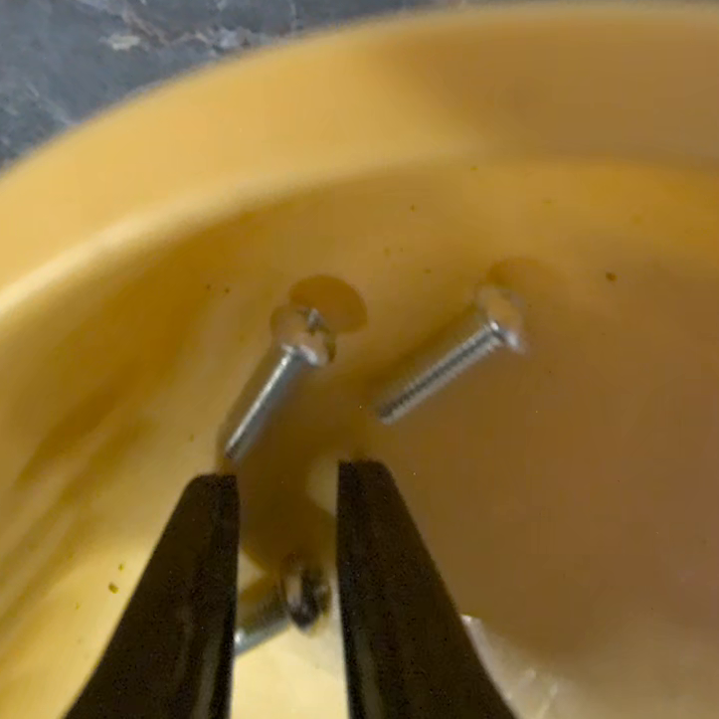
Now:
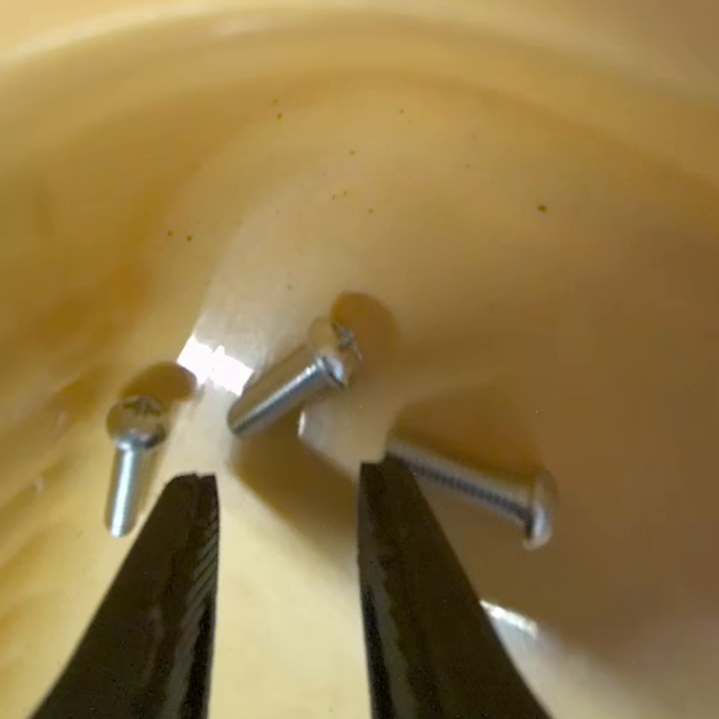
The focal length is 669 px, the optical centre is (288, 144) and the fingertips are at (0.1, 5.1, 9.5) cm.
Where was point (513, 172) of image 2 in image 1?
[588, 238]
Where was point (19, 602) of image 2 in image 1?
[6, 687]
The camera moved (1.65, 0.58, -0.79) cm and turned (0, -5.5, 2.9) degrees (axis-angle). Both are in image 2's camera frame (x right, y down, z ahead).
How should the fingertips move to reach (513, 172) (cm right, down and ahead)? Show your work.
In image 1: (588, 238)
Lens distortion: small
Without the rotation = (588, 238) rotated by (0, 5.5, -2.9) degrees = (674, 225)
Parallax in x = 674 - 513 = 161 px
Pixels from centre = 674 - 288 = 386 px
Depth = (focal length * move right - pixels from centre * move ahead) / parallax = (669 * 1.65 - 386 * (-0.79)) / 161 = (1103.85 - (-304.94)) / 161 = 1408.79 / 161 = 8.8 cm
Right of the camera = (x - centre x) * depth / focal length = (513 - 288) * 8.8 / 669 = 3.0 cm
Down from the camera = (y - centre y) * depth / focal length = (172 - 144) * 8.8 / 669 = 0.4 cm
Offset = (right, down, depth) - fingertips = (3.0, 0.4, 8.8) - (0.1, 5.1, 9.5) = (2.9, -4.7, -0.7) cm
Is that point where the fingertips would close? no
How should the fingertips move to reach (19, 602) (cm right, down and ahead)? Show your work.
In image 1: (6, 687)
Lens distortion: small
Without the rotation = (6, 687) rotated by (0, 5.5, -2.9) degrees = (105, 681)
Parallax in x = 105 - 19 = 86 px
Pixels from centre = 105 - 288 = -183 px
Depth = (focal length * move right - pixels from centre * move ahead) / parallax = (669 * 1.65 - (-183) * (-0.79)) / 86 = (1103.85 - 144.57) / 86 = 959.28 / 86 = 11.2 cm
Right of the camera ≈ -4.5 cm
Down from the camera ≈ 7.2 cm
Offset = (right, down, depth) - fingertips = (-4.5, 7.2, 11.2) - (0.1, 5.1, 9.5) = (-4.6, 2.1, 1.7) cm
Is that point where the fingertips would close? no
